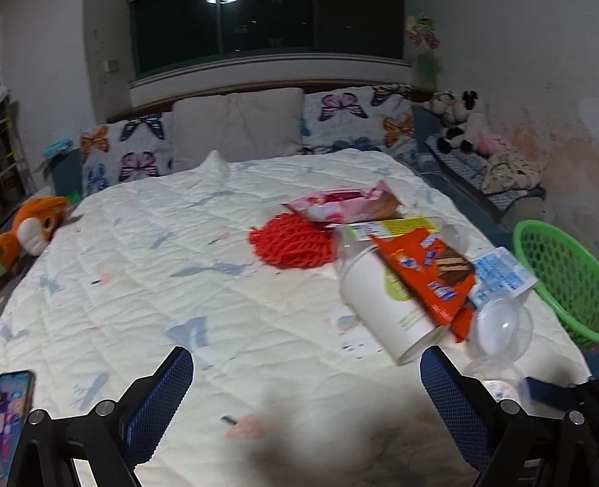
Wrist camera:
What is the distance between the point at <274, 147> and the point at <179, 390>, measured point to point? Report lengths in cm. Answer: 115.7 cm
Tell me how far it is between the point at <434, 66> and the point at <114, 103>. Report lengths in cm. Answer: 206.5 cm
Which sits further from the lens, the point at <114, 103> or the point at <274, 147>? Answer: The point at <114, 103>
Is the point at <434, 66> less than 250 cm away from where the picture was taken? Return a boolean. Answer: True
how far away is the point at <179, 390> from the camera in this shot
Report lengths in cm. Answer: 8.9 cm
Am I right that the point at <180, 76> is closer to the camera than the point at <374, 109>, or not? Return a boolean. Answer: False
